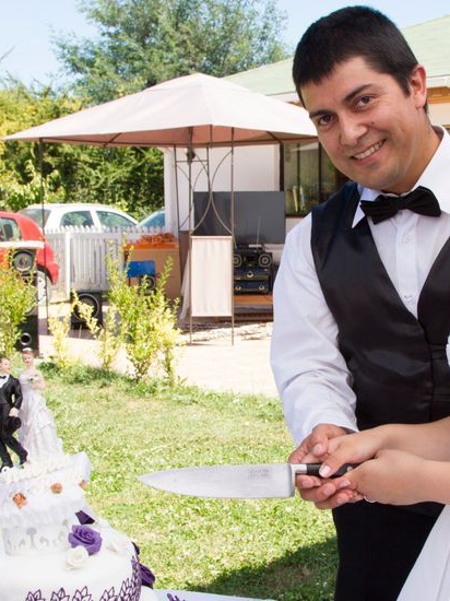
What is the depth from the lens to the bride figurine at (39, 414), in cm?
218.9
